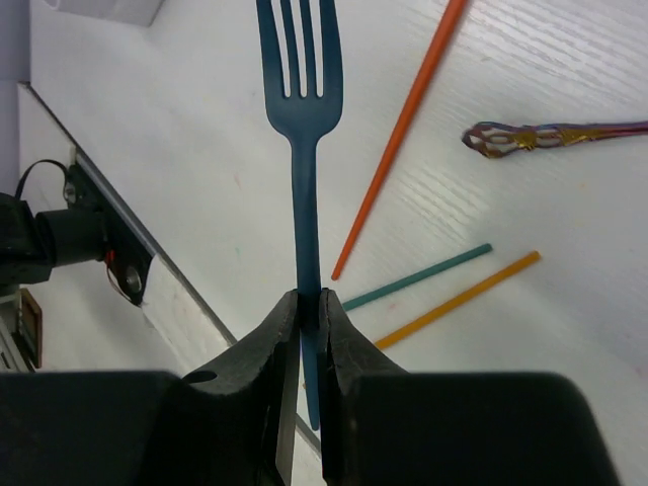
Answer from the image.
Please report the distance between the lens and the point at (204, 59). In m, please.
0.301 meters, roughly.

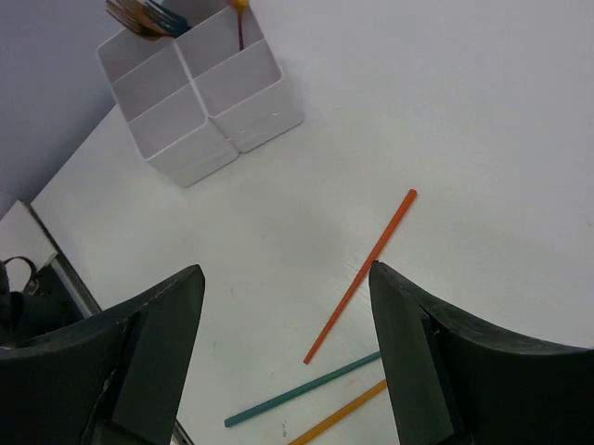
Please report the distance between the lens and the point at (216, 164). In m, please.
0.452 meters, roughly.

